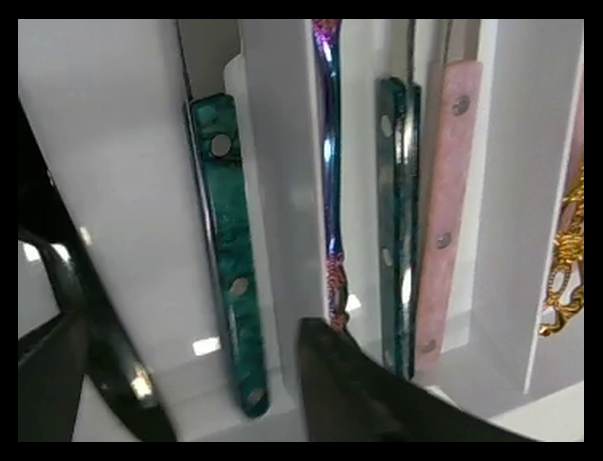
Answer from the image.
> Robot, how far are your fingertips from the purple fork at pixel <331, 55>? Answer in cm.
7.8 centimetres.
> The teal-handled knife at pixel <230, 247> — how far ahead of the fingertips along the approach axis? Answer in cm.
3.6 centimetres.
